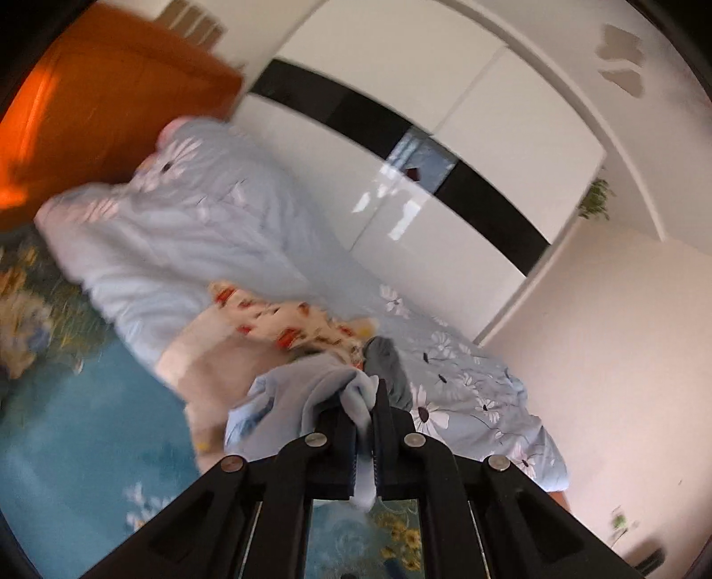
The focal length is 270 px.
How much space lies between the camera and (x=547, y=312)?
2.52 metres

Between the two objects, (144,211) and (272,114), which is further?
(272,114)

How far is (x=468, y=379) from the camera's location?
1.02 meters

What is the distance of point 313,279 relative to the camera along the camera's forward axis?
0.82m

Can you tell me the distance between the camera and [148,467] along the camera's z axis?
25.3 cm

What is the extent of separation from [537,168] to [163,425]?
78.27 inches

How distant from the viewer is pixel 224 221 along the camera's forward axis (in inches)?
24.53

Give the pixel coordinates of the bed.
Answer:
[67,446]

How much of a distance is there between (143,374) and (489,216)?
5.602 ft

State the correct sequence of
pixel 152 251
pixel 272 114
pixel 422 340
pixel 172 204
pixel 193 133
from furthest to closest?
pixel 272 114, pixel 422 340, pixel 193 133, pixel 172 204, pixel 152 251

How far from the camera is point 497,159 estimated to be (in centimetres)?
126.2

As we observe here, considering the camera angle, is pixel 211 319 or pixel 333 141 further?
pixel 333 141

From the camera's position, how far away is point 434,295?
1.66m

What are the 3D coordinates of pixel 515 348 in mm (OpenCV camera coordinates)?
(1765, 404, 2752)

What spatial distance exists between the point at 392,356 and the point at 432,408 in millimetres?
196

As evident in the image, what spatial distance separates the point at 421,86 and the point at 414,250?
39.22 inches

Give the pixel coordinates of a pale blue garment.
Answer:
(303,392)

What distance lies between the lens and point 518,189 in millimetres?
1329

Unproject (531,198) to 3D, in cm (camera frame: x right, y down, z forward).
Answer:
(105.8, -70.6, 134.4)
